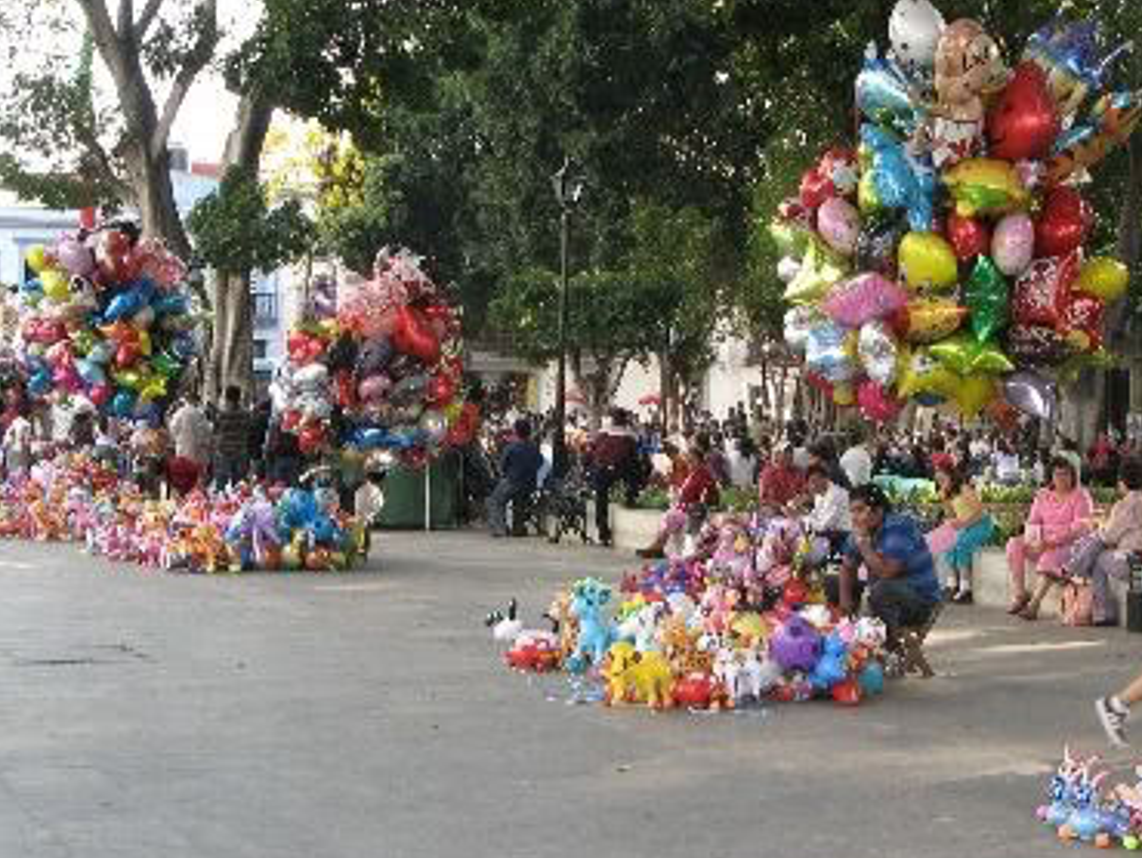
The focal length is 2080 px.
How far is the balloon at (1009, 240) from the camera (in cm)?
1069.5
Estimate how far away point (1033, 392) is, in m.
11.06
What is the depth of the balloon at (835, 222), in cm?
1115.6
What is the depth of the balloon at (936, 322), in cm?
1076.6
